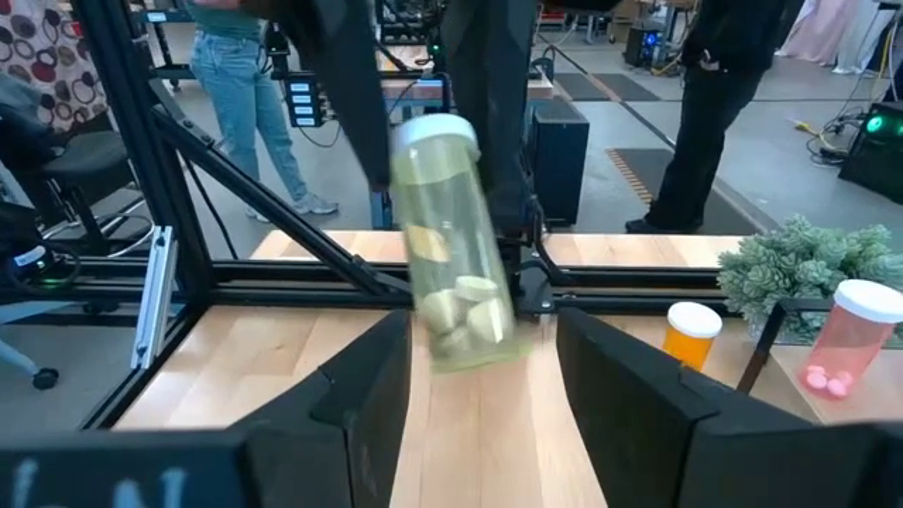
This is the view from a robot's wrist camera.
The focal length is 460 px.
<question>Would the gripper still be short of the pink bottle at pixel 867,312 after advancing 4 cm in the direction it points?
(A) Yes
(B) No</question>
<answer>A</answer>
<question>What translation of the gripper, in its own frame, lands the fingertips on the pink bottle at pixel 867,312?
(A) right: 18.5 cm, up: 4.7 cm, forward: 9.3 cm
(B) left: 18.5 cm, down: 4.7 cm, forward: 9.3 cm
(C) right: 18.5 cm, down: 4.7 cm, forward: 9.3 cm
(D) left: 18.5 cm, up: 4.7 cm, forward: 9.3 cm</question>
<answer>C</answer>
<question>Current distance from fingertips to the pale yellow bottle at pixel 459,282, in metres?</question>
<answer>0.014 m</answer>
